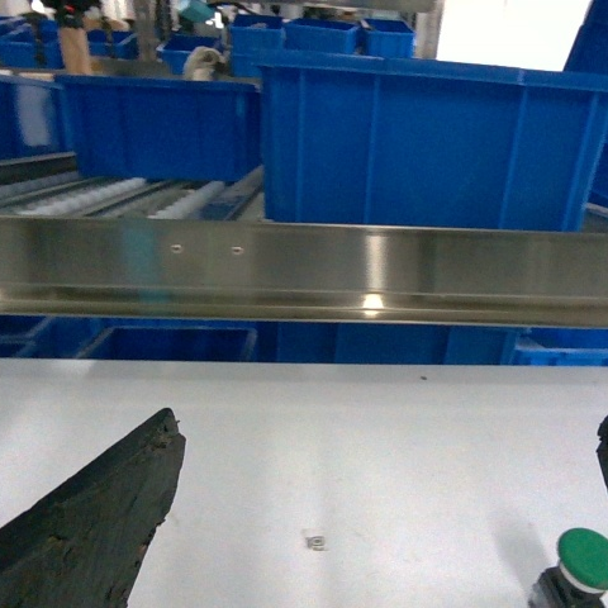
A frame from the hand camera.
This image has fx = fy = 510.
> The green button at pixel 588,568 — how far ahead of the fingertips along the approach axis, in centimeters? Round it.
To be level with the green button at pixel 588,568, the gripper must still advance 11 cm.
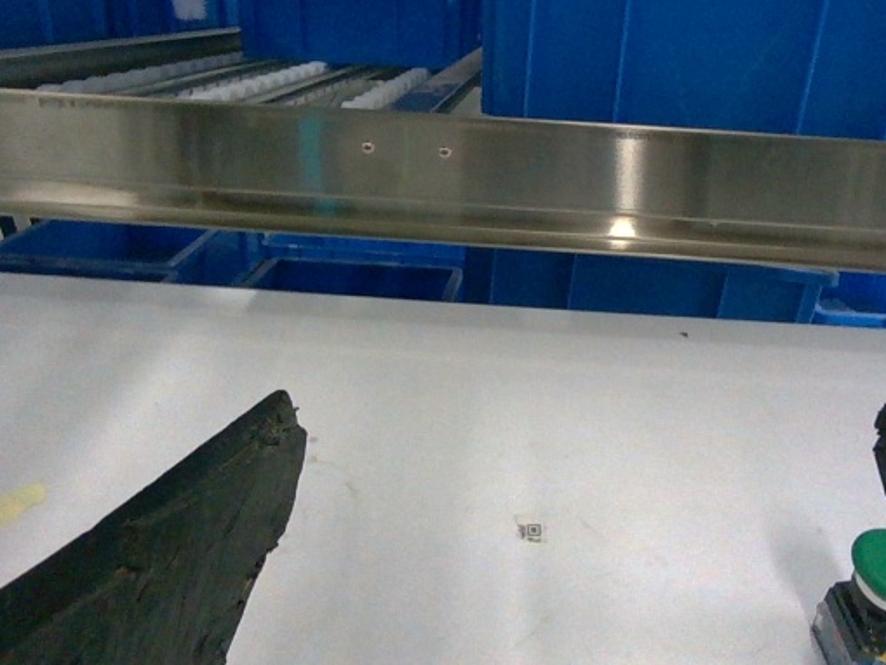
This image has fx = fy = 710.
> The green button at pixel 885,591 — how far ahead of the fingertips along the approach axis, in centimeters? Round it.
To be level with the green button at pixel 885,591, the gripper must still advance 12 cm.
